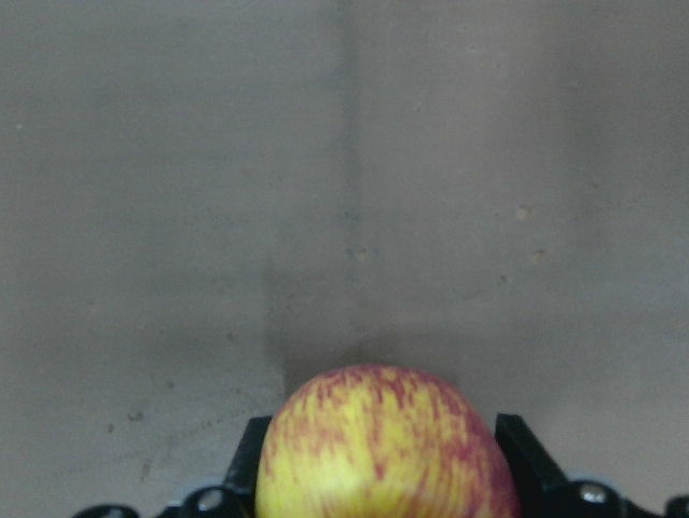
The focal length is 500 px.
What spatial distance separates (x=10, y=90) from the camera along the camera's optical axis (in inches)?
6.20

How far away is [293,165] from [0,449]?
0.137 metres

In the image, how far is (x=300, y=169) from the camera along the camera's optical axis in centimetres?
15.4

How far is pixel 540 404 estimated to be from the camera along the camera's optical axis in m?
0.155

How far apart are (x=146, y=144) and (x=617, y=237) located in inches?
5.78

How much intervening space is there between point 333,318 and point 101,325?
75 millimetres

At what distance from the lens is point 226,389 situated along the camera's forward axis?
0.160m

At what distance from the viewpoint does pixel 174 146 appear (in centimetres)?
15.5

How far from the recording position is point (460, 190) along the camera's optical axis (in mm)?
152

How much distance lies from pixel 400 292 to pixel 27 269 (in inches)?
4.74

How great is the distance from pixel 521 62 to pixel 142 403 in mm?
159

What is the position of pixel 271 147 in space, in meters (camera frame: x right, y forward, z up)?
(-0.022, 0.154, 0.034)

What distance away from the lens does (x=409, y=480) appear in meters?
0.100

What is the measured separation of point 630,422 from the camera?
154 millimetres

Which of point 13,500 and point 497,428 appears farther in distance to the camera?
point 13,500

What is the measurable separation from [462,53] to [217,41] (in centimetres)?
7.4

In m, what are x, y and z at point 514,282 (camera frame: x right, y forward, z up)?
(0.052, 0.153, -0.007)

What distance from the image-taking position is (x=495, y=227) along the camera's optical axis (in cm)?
15.2

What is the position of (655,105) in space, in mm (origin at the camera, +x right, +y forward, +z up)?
(91, 147, 45)
